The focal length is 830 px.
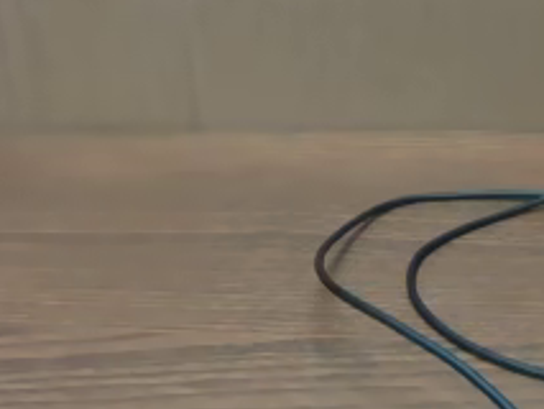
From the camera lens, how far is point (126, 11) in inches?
24.62

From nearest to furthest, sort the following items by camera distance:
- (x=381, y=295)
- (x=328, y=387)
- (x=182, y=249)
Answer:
(x=328, y=387) < (x=381, y=295) < (x=182, y=249)

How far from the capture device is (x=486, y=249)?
46.9 cm

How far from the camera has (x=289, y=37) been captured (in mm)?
611

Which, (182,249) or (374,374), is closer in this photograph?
(374,374)

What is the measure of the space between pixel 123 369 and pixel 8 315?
0.085m

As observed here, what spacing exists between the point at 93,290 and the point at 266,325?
0.344ft

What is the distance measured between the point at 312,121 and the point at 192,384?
293 millimetres

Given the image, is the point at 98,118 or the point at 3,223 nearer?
the point at 3,223

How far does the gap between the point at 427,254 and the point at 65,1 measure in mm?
341

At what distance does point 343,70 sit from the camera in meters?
0.614

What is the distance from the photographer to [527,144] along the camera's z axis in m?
0.585

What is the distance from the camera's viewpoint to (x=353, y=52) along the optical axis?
1.989 ft

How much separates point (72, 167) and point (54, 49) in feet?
0.336

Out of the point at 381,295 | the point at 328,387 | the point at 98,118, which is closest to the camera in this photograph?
the point at 328,387

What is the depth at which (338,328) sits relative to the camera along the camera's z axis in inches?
16.41

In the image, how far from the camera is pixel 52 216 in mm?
549

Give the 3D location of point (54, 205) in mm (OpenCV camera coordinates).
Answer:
(-140, 0, 564)

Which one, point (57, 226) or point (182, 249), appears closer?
point (182, 249)

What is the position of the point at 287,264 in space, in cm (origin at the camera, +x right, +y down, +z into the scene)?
(1.0, 3.4, 47.4)

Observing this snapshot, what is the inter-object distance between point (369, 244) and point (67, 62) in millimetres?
300

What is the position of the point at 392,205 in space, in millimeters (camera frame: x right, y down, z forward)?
(77, 1, 521)

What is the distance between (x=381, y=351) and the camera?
15.73 inches
